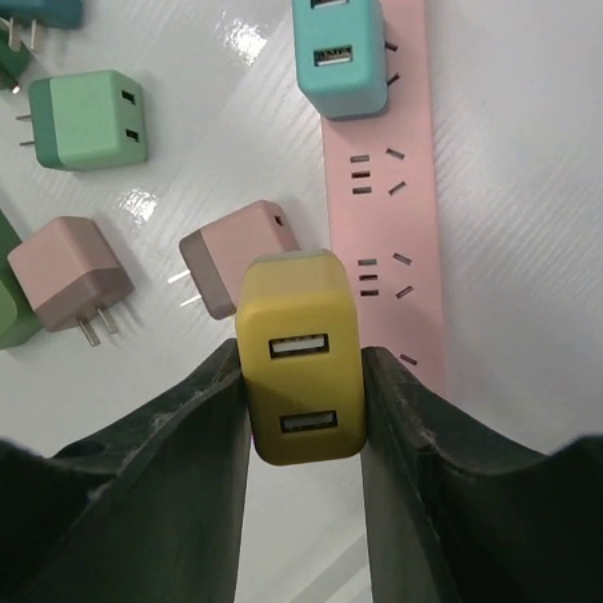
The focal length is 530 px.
To make the teal plug at 339,38 as far from the camera as the yellow two-port USB plug at 299,352, which way would the teal plug at 339,38 need to move, toward the camera or away from the camera?
Answer: toward the camera
Reading the image line by line, starting at the top like a page of text, which of the teal plug at 339,38 or the pink power strip comes later?
Answer: the pink power strip
If an editor dragged the two together until they overlapped, respecting occlusion by depth, which of the yellow two-port USB plug at 299,352 or the pink power strip would stay fully visible?
Answer: the yellow two-port USB plug
